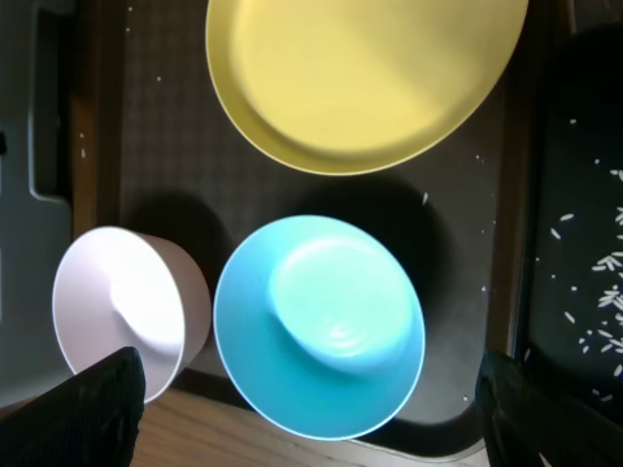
(1) Camera distance of the spot at pixel column 16, row 345 (centimetres)? Digits only.
Solution: 31.0
(2) The spot at pixel column 219, row 370 is how far from the camera (centimetres)? Digits only.
Solution: 30.4
(3) How far away from the viewer does the spot at pixel column 171, row 213 sit (centimetres)? Digits only.
Solution: 31.2
(4) Find the depth of the spot at pixel column 504, row 190. (in centimetres) Digits only.
Solution: 22.8
(5) Could you estimate how far the spot at pixel column 342, row 47 is from the camera (centimetres)? Digits only.
Solution: 25.6
(6) Estimate the distance from the camera to the spot at pixel column 574, row 339. (in centimetres) Digits only.
Solution: 22.1
(7) Estimate the distance that separates the spot at pixel column 574, row 339 and the spot at pixel column 219, row 370. (in centimetres) Digits only.
Solution: 22.4
